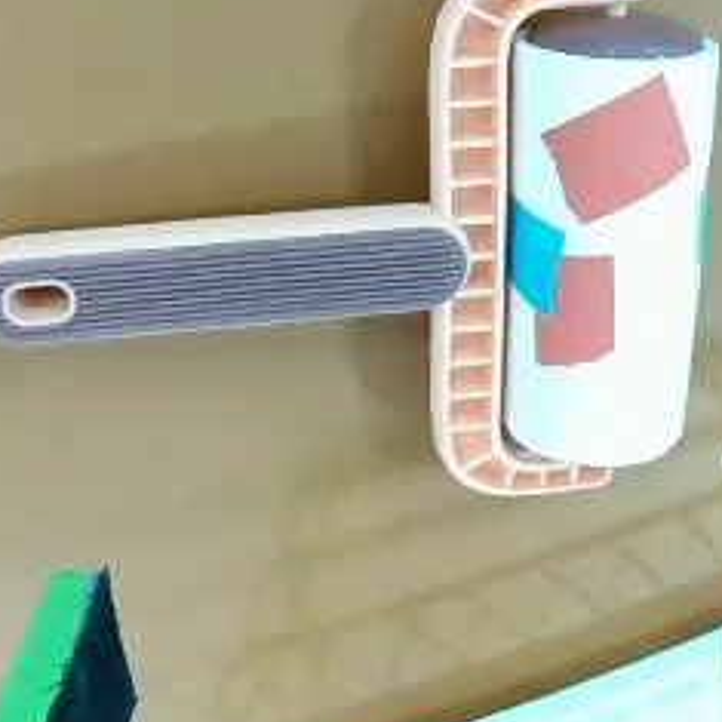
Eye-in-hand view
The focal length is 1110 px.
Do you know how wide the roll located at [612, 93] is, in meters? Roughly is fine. Roughly 0.04 meters
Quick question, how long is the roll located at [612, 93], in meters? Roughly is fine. Roughly 0.11 meters
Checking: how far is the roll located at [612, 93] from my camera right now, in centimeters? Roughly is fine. Roughly 23 centimeters
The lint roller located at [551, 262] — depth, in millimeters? Roughly 250 millimeters
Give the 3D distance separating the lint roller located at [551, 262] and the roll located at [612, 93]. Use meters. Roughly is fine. Roughly 0.04 meters
